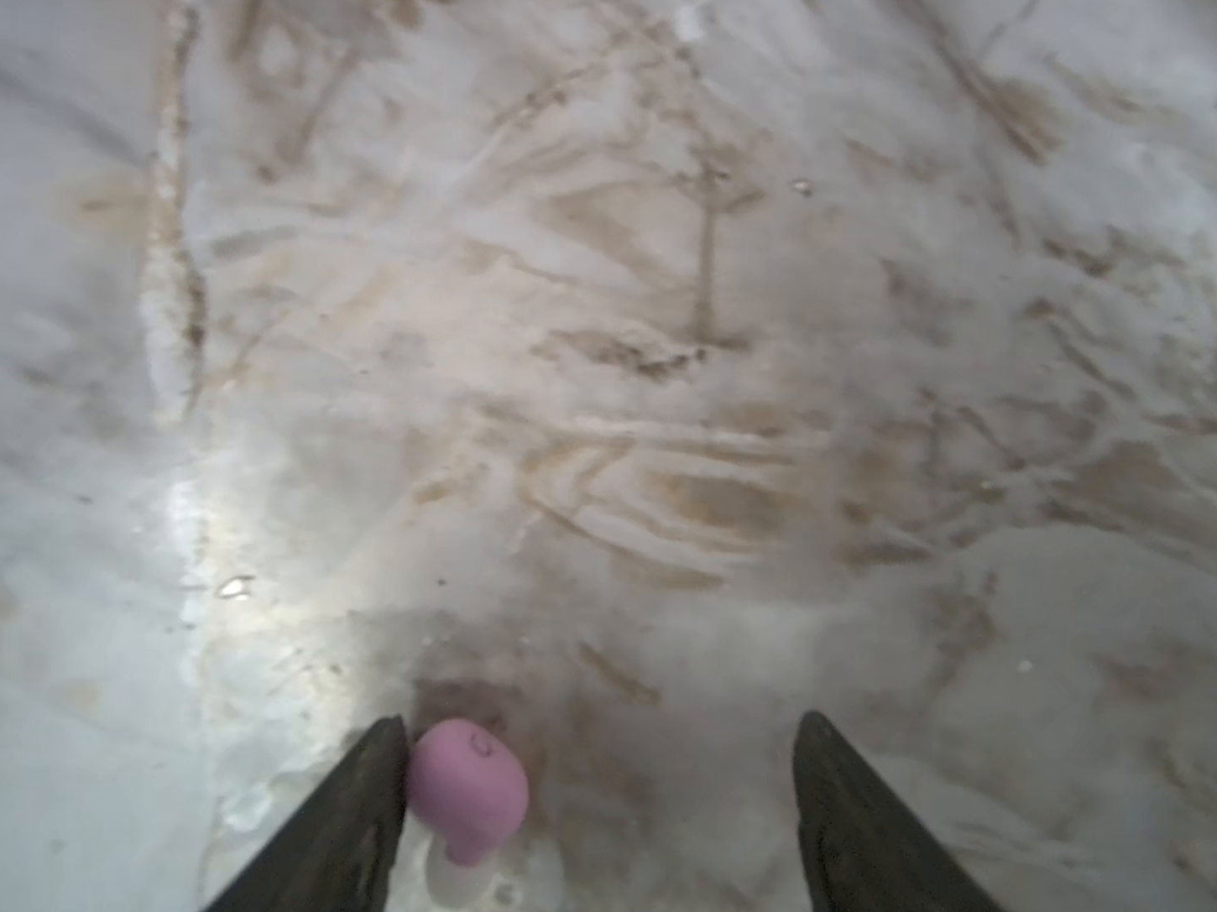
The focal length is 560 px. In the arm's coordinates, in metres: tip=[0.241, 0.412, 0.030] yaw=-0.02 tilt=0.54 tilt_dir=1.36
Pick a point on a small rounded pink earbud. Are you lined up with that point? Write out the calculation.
Small rounded pink earbud: pixel (465, 777)
Going straight down, the gripper lands at: (599, 719)
Error right in the picture ~ -0.023 m
Error up in the picture ~ -0.004 m
Picture right, in the arm's axes = (cos(yaw), sin(yaw)) = (cos(-0.02), sin(-0.02)) = (1.000, -0.020)
Picture up, in the arm's axes = (-sin(yaw), cos(yaw)) = (0.020, 1.000)
Move = error right * picture right + error up * picture up = -0.023 * (1.000, -0.020) + (-0.004) * (0.020, 1.000) = (-0.023, -0.004) m
Goal = tip + move = (0.241, 0.412) + (-0.023, -0.004) = (0.218, 0.408) m
Length of the move = sqrt((-0.023)**2 + (-0.004)**2) = 0.023 m
Lined up (within 0.02 m)? 0.023 >= 0.02, so no
